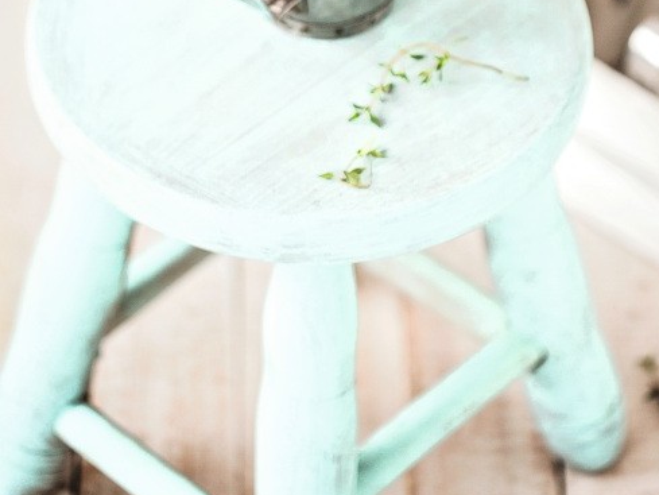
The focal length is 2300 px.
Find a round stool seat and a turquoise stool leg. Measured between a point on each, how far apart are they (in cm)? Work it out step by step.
Round stool seat: pixel (287, 96), depth ~ 101.8 cm
Turquoise stool leg: pixel (559, 331), depth ~ 112.8 cm
Difference across the image ~ 17.7 cm
Depth difference = 112.8 - 101.8 = 11.0 cm
Distance = sqrt(difference across the image**2 + depth difference**2) = sqrt(17.7**2 + 11.0**2) = 20.8 cm
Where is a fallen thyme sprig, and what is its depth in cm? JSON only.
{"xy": [384, 86], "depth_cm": 101.8}
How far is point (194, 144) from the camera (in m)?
0.996
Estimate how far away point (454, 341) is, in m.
1.298
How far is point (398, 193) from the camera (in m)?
0.979
